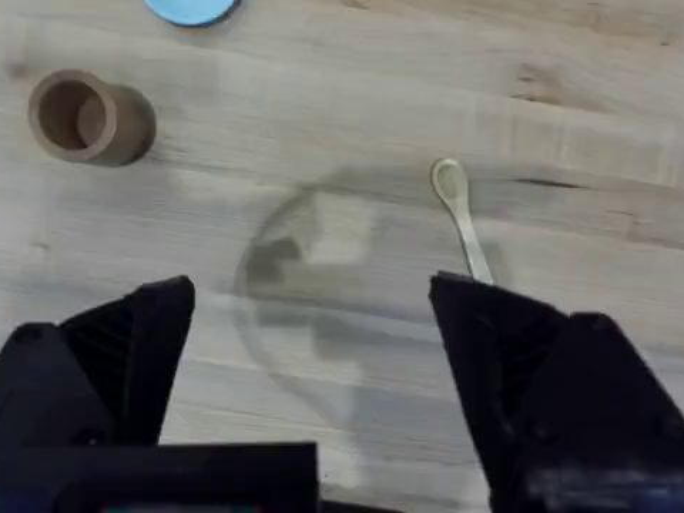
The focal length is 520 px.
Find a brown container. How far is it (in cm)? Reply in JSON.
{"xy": [91, 114], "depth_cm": 39.3}
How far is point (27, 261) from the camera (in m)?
0.399
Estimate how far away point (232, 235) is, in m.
0.398
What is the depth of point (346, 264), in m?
0.401
